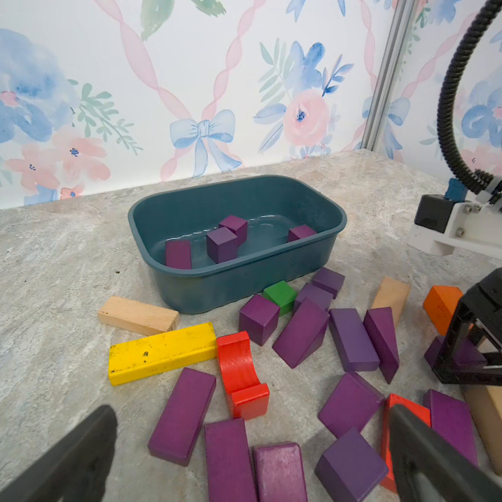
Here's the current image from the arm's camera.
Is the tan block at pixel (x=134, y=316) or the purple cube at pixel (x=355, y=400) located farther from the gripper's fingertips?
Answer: The tan block.
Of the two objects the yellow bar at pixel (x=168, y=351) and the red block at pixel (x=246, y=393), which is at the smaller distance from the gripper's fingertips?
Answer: The red block.
